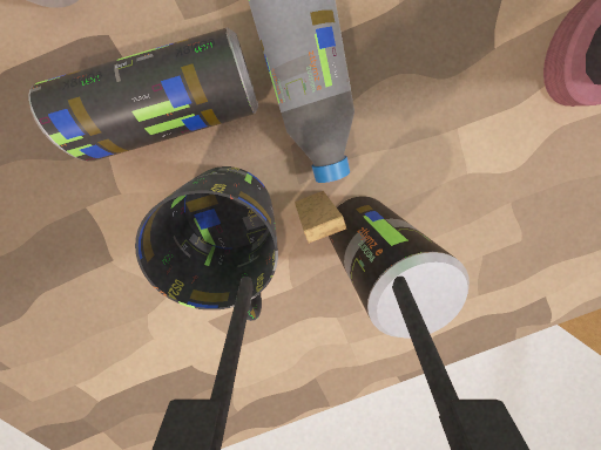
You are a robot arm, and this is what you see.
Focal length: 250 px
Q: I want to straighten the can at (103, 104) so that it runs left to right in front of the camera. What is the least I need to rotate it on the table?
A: 15°
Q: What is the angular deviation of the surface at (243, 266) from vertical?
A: 2°
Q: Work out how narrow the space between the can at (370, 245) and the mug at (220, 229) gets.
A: 0.055m
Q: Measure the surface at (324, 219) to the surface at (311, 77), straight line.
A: 0.094m
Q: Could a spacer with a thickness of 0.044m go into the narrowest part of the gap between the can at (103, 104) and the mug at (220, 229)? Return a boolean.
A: false
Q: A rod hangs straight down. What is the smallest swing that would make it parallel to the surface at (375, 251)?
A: 0°
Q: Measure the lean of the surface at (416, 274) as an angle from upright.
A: 90°
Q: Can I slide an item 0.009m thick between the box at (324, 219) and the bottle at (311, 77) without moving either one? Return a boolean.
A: true
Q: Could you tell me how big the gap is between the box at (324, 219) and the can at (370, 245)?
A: 0.012m
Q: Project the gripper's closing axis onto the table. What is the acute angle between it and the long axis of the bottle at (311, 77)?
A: 74°
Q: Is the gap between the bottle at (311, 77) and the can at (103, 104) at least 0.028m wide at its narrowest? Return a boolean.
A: false
